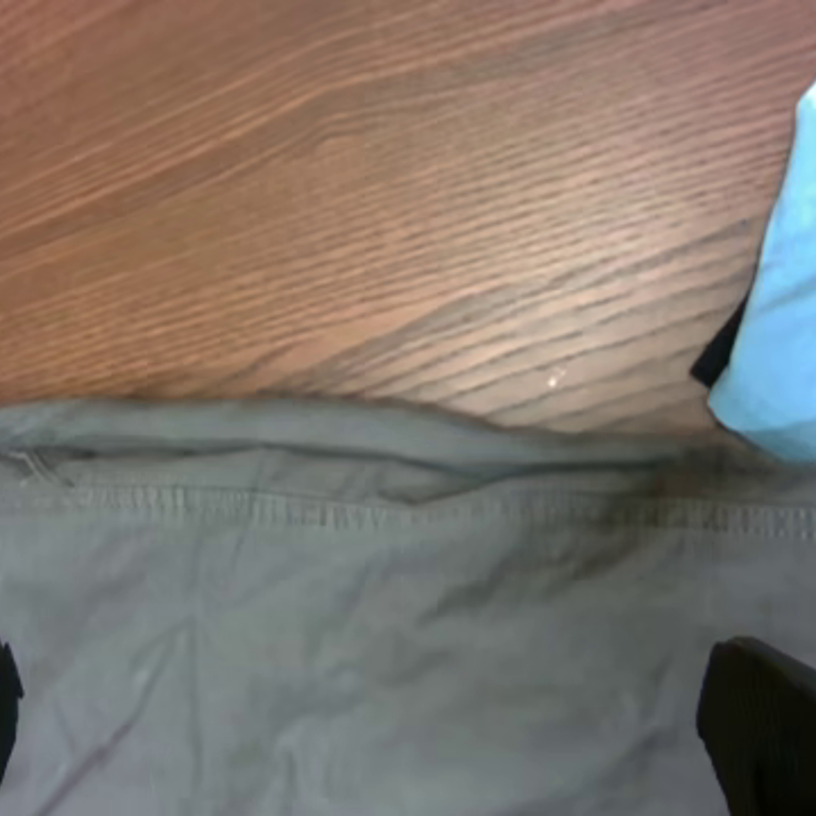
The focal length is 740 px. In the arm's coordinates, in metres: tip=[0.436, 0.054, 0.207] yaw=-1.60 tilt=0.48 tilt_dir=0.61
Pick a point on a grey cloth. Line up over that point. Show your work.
Grey cloth: pixel (347, 608)
Where the gripper would land: (517, 470)
Error right in the image ≈ -0.070 m
Error up in the image ≈ -0.063 m
Image right, in the arm's axes = (cos(yaw), sin(yaw)) = (cos(-1.60), sin(-1.60)) = (-0.029, -1.000)
Image up, in the arm's axes = (-sin(yaw), cos(yaw)) = (1.000, -0.029)
Move = error right · image right + error up · image up = -0.070 · (-0.029, -1.000) + (-0.063) · (1.000, -0.029) = (-0.061, 0.072) m
Goal = tip + move = (0.436, 0.054) + (-0.061, 0.072) = (0.375, 0.126) m
Length of the move = √((-0.061)² + 0.072²) = 0.094 m
Lined up already (within 0.02 m)? 0.094 ≥ 0.02, so no
